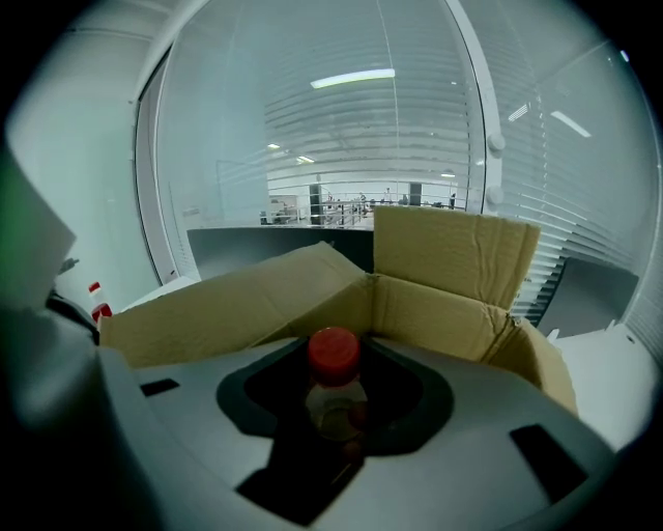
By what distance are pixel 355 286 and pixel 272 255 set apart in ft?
0.80

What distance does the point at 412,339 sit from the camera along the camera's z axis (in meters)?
0.19

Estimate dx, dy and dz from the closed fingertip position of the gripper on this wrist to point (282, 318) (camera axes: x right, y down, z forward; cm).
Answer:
(-3.8, -0.1, 2.4)

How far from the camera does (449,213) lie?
0.12 m

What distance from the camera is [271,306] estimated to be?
13.8 cm

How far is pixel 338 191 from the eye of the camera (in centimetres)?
32.0

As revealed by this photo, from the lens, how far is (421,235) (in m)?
0.15

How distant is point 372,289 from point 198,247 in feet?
2.00

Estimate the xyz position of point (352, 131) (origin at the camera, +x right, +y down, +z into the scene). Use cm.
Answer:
(4.0, -26.1, 26.0)

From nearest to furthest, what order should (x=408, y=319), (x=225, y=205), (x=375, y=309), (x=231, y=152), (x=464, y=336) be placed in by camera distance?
1. (x=464, y=336)
2. (x=408, y=319)
3. (x=375, y=309)
4. (x=231, y=152)
5. (x=225, y=205)

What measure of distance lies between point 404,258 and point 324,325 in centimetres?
11.7

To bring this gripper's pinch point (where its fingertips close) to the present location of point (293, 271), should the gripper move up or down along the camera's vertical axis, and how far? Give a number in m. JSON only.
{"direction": "up", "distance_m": 0.040}

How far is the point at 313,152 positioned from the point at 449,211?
306mm

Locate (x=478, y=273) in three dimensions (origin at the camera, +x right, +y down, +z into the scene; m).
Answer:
(0.144, 0.012, 0.121)

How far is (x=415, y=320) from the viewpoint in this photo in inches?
7.16

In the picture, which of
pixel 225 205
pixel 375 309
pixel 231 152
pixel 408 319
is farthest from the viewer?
pixel 225 205

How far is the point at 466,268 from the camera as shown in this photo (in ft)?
0.42

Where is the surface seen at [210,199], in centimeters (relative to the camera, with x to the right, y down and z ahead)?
(-44.5, -22.3, 46.3)

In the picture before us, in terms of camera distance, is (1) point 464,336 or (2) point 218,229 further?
(2) point 218,229

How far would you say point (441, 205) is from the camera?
253 millimetres

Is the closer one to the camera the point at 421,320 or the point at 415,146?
the point at 421,320

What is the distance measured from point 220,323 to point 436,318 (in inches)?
8.93

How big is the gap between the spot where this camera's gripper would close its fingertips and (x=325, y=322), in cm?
5.5

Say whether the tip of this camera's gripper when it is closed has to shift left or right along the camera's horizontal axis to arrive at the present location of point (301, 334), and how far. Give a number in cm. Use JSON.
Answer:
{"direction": "left", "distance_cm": 2.2}

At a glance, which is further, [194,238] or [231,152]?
[194,238]

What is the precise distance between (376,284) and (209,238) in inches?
20.30

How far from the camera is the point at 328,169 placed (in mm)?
309
